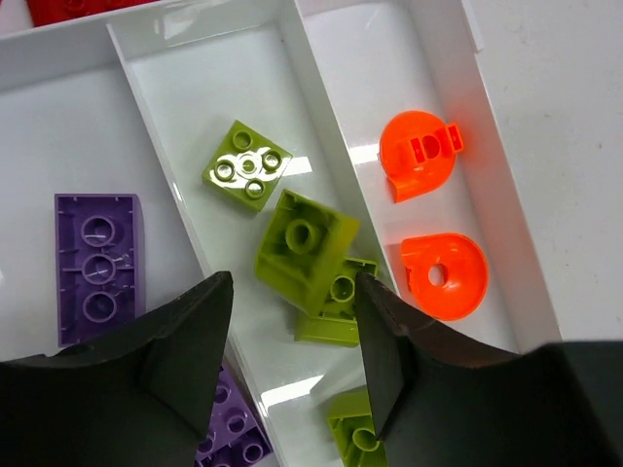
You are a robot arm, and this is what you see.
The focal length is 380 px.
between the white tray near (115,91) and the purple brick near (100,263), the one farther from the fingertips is the white tray.
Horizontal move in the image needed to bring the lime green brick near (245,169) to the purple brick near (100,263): left.
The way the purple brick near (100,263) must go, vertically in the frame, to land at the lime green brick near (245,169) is up.
